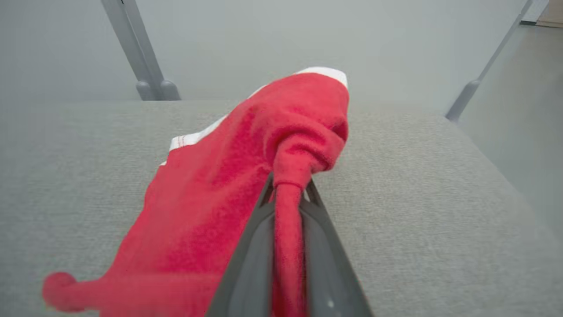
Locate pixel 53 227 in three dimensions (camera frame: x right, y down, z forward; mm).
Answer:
(-182, 56, 165)

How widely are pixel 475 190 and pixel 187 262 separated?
0.28 m

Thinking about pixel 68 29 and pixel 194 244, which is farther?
pixel 68 29

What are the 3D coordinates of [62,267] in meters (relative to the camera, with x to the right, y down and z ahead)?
(-0.156, 0.078, 0.146)

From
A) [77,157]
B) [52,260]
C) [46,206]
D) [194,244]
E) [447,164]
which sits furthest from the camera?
[447,164]

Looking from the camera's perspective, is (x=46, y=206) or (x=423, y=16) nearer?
(x=46, y=206)

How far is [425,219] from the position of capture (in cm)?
19.5

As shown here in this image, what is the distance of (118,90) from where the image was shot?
0.61 m

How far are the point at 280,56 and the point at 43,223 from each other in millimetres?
553

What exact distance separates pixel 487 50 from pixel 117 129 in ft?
2.96

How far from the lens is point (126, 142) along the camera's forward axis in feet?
0.79

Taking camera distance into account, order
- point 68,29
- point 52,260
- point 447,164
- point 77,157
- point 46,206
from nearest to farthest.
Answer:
point 52,260, point 46,206, point 77,157, point 447,164, point 68,29

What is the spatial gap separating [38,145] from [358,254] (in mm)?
350

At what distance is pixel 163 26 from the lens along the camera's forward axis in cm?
50.6

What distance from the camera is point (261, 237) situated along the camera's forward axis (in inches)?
2.71

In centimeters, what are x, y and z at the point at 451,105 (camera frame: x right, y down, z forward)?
(58.4, -17.9, 73.5)

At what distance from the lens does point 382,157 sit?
245 millimetres

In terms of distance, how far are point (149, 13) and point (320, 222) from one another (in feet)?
2.06

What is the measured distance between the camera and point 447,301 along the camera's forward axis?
0.15 metres

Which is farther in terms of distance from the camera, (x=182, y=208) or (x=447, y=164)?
(x=447, y=164)

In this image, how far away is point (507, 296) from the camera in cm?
15.5

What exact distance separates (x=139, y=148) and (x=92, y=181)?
0.05 metres

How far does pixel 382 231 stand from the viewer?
0.601ft
